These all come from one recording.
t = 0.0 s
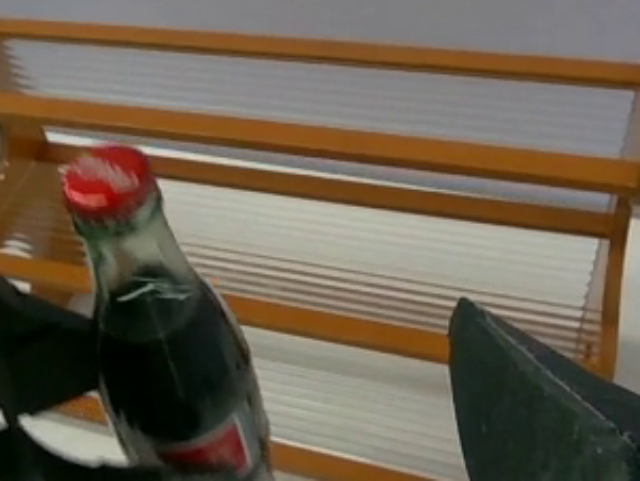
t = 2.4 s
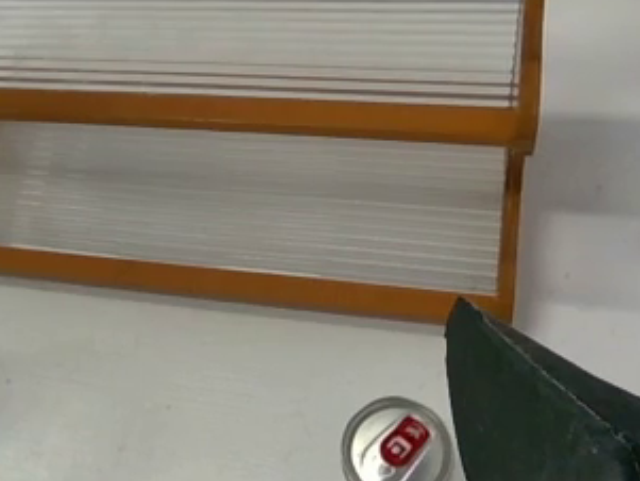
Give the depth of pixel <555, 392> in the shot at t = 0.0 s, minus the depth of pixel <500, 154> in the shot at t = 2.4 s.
-53.3 cm.

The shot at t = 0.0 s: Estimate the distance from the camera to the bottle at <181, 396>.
29.0 cm.

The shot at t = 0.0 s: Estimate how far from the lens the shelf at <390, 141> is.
49.4 cm.

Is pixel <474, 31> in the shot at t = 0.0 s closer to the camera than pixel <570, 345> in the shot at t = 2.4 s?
No.

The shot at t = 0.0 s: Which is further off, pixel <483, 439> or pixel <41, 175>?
Pixel <41, 175>.

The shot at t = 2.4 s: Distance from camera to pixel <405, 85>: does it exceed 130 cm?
No.

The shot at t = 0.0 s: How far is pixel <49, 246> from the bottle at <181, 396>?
50.2 cm.

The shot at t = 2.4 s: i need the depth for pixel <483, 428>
12.9 cm.

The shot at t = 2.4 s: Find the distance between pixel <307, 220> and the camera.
62.5 cm.

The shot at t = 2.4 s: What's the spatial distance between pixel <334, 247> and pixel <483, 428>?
48.2 cm.

